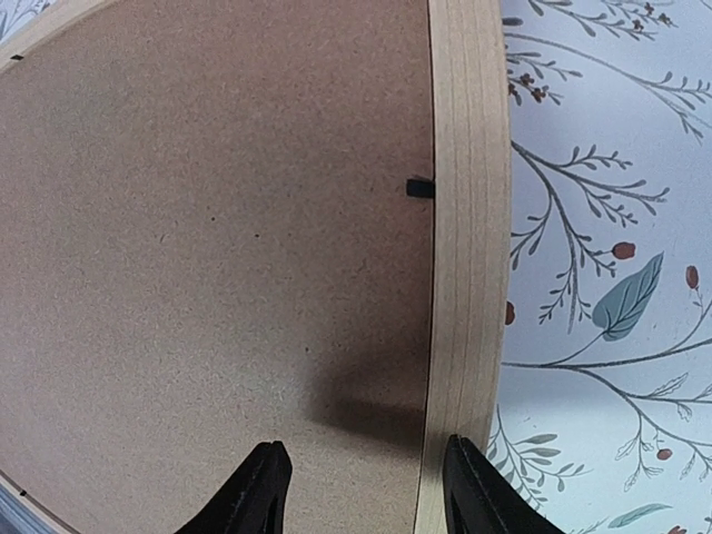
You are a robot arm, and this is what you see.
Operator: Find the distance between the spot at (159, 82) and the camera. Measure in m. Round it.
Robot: around 0.11 meters
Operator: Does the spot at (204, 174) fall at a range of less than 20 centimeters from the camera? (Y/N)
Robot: Y
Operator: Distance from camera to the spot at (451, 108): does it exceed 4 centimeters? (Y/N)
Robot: Y
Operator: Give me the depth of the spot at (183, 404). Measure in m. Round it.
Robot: around 0.12 meters
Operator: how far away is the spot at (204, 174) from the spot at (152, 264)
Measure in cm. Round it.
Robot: around 4 centimeters
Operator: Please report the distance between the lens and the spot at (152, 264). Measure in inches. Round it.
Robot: around 5 inches
